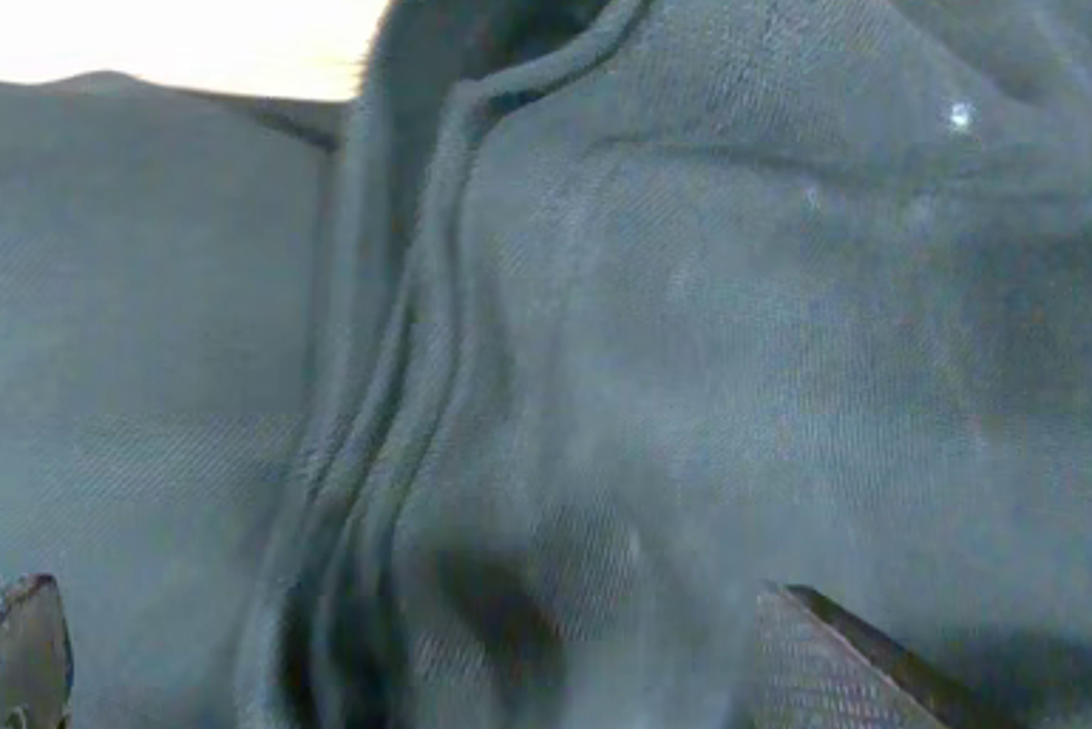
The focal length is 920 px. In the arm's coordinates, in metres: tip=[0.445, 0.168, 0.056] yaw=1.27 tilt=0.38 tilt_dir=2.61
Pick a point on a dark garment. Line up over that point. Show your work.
Dark garment: pixel (806, 279)
Spot straight below the gripper: (403, 508)
Error right in the image ≈ 0.065 m
Error up in the image ≈ 0.033 m
Image right, in the arm's axes = (cos(yaw), sin(yaw)) = (cos(1.27), sin(1.27)) = (0.296, 0.955)
Image up, in the arm's axes = (-sin(yaw), cos(yaw)) = (-0.955, 0.296)
Move = error right * image right + error up * image up = 0.065 * (0.296, 0.955) + 0.033 * (-0.955, 0.296) = (-0.012, 0.072) m
New position = tip + move = (0.445, 0.168) + (-0.012, 0.072) = (0.433, 0.240) m
Length of the move = sqrt((-0.012)^2 + 0.072^2) = 0.073 m
Lined up to begin with (within 0.02 m)? 0.073 >= 0.02, so no
